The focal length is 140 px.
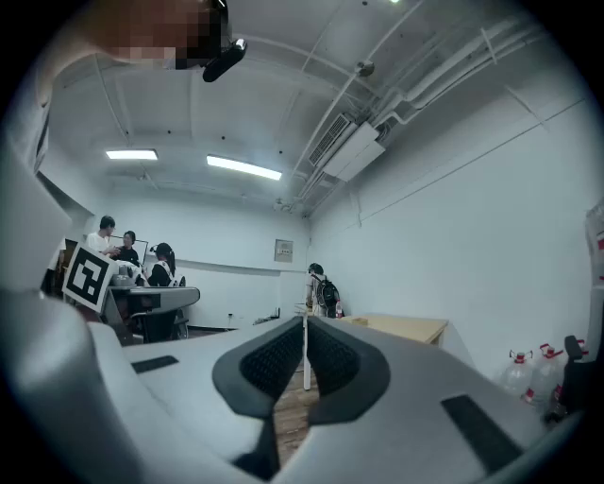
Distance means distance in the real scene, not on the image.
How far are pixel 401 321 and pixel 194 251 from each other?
3856 millimetres

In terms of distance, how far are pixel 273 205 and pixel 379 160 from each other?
2698mm

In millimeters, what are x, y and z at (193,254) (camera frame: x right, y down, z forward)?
(-2480, 228, 2760)

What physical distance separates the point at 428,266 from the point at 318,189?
2.70 metres

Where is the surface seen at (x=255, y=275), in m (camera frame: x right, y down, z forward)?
(-1.154, 0.739, 3.269)

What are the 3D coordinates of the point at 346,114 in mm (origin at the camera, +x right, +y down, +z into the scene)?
(570, -1712, 1455)

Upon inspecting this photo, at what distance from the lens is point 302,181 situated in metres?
3.07

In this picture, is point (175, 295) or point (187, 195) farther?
point (187, 195)

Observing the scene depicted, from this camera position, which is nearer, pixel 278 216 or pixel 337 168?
pixel 337 168

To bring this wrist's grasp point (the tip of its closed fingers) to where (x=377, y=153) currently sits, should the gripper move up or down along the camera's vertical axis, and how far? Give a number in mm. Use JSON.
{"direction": "up", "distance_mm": 1371}

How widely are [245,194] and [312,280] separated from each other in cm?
246.9

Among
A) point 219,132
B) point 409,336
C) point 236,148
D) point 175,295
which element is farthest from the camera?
point 236,148

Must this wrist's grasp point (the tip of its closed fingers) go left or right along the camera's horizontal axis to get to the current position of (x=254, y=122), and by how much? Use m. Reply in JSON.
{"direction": "left", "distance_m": 0.800}

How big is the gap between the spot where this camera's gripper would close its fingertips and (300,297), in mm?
3658

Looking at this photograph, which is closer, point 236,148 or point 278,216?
point 236,148

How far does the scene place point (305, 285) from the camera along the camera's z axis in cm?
364.3

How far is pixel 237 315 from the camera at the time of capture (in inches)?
114.44

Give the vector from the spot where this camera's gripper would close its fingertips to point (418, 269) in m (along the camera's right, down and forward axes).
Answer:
(1.279, 0.226, 1.211)

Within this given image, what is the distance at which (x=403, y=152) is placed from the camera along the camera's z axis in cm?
156.8

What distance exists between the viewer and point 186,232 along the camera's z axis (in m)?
2.78

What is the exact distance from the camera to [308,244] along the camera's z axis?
392.7 cm

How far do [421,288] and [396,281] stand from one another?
0.32 m

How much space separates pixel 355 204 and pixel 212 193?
3.33 meters

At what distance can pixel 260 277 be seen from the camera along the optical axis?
10.830ft

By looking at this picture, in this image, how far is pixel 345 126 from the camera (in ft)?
4.71

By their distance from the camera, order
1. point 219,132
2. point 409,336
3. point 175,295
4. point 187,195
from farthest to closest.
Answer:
point 187,195 → point 219,132 → point 409,336 → point 175,295

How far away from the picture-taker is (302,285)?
11.887 feet
